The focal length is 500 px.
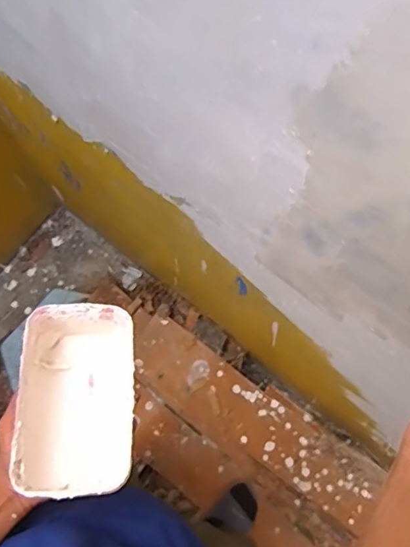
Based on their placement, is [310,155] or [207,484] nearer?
[310,155]

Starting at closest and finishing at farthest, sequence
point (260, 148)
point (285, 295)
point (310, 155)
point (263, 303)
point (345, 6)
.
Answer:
point (345, 6) < point (310, 155) < point (260, 148) < point (285, 295) < point (263, 303)

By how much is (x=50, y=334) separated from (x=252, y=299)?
0.61m

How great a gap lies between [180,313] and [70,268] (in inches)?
14.99

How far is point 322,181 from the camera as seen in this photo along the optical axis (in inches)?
18.28

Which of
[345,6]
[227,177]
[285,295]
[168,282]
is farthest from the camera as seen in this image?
[168,282]

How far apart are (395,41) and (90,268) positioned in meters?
1.34

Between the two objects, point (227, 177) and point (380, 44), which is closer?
point (380, 44)

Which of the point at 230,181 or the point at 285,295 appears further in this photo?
the point at 285,295

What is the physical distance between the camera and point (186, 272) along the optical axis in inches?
46.98

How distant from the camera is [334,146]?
16.10 inches

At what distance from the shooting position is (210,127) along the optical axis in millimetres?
530

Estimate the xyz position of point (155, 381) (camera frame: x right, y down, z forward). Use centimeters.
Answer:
(-13.7, 30.9, 140.0)

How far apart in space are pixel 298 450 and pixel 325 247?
3.246ft

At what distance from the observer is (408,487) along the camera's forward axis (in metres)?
0.31

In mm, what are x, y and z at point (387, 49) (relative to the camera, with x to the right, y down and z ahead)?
(110, -133, 305)

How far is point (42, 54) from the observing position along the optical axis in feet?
2.32

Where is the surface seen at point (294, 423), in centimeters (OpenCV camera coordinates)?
(25.5, 42.9, 138.8)

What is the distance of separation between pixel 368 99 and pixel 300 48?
0.06 meters

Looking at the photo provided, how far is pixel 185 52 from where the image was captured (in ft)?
1.51

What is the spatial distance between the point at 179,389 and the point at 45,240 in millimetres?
629

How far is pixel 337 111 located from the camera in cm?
37.3

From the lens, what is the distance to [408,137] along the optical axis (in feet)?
1.13
